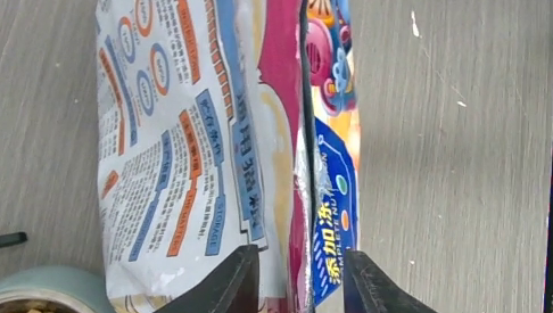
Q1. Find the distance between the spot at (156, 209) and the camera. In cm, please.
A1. 24.4

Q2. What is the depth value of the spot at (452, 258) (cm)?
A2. 42.4

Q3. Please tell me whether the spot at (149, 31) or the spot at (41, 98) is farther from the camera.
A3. spot at (41, 98)

